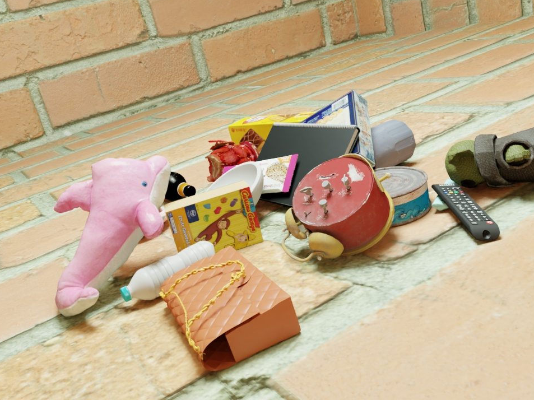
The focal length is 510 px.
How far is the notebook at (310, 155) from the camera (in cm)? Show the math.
Edge pixels: (260, 151), (351, 151)
Actual span across the line of sight ≈ 15.3 cm
Apparent span = 351 - 260 = 91 px
Distance = focal length × actual span / apparent span = 510 × 15.3 / 91 = 85.7 cm
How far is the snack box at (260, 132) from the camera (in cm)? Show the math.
Edge pixels: (231, 124), (307, 118)
Actual span across the line of sight ≈ 15.9 cm
Apparent span = √((307 - 231)² + (124 - 118)²) = 76 px
Distance = focal length × actual span / apparent span = 510 × 15.9 / 76 = 106.7 cm
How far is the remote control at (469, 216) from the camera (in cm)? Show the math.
Edge pixels: (439, 184), (493, 240)
Actual span across the line of sight ≈ 10.1 cm
Apparent span = √((493 - 439)² + (240 - 184)²) = 78 px
Distance = focal length × actual span / apparent span = 510 × 10.1 / 78 = 66.0 cm
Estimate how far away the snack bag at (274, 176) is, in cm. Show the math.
Edge pixels: (256, 162), (297, 162)
Actual span across the line of sight ≈ 7.2 cm
Apparent span = 297 - 256 = 41 px
Distance = focal length × actual span / apparent span = 510 × 7.2 / 41 = 89.6 cm
